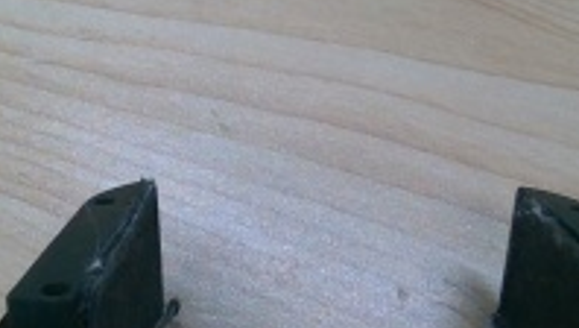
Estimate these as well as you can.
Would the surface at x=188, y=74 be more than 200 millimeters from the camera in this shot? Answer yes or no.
No
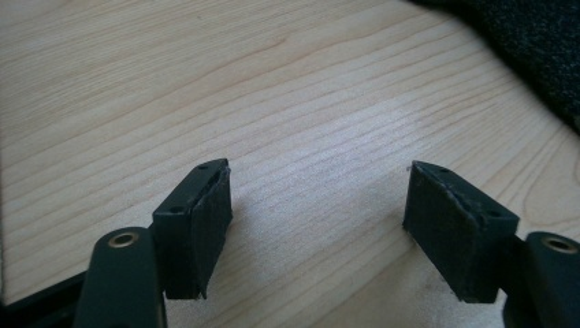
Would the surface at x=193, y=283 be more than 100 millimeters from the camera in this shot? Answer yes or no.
No
